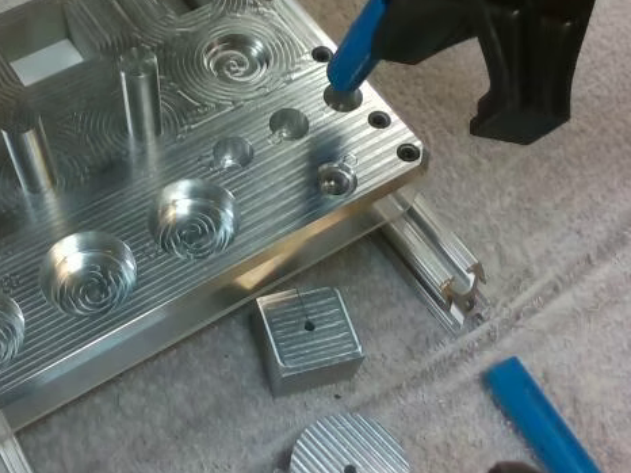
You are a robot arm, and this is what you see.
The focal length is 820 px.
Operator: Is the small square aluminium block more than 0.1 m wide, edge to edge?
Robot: nope
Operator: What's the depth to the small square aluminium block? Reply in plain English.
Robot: Close to 0.365 m.
